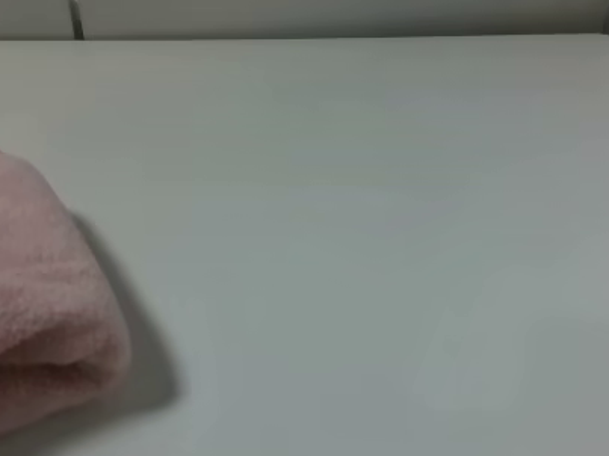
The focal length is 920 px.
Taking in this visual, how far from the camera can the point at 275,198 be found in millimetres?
561

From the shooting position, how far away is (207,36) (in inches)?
29.11

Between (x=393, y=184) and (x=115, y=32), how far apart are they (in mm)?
282

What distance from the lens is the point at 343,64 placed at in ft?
2.213

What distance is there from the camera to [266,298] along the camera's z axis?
500 mm

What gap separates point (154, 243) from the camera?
20.74 inches

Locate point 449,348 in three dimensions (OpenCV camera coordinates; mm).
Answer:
(76, 63, 482)

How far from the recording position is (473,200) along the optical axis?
1.870 feet

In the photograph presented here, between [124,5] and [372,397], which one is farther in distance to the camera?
[124,5]

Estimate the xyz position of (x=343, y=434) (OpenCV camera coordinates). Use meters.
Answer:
(0.019, 0.099, 0.439)

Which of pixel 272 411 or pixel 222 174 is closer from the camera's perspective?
pixel 272 411

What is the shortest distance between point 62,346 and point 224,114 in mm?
253

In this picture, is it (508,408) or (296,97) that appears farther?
(296,97)

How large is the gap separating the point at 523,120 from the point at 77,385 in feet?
1.178

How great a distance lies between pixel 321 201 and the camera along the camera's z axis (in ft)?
1.845

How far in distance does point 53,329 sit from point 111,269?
0.102 m

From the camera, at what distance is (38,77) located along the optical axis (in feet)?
2.134

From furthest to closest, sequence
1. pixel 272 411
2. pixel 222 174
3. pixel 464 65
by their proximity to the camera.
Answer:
pixel 464 65, pixel 222 174, pixel 272 411

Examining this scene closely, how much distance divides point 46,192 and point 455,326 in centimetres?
23.0

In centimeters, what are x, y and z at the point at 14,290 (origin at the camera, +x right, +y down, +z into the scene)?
(-13.0, 2.8, 41.2)

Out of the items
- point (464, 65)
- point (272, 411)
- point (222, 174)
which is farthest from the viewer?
point (464, 65)

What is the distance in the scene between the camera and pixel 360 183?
576 mm

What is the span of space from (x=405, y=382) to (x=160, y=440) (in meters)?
0.126
